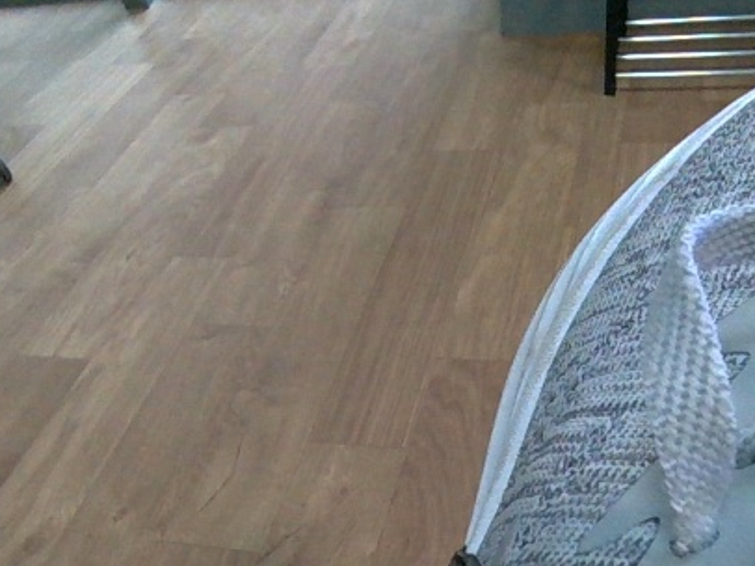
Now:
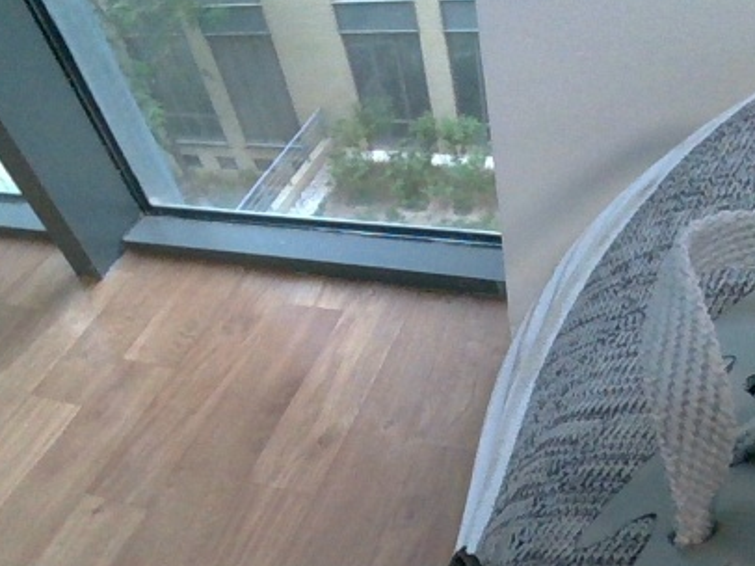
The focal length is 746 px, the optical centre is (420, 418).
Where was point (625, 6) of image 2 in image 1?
out of view
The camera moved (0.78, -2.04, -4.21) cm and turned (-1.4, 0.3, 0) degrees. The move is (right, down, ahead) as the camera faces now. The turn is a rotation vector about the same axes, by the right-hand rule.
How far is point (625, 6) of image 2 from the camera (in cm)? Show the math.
Match in image 1: out of view, so can't triangulate
Estimated depth ≈ 44.8 cm
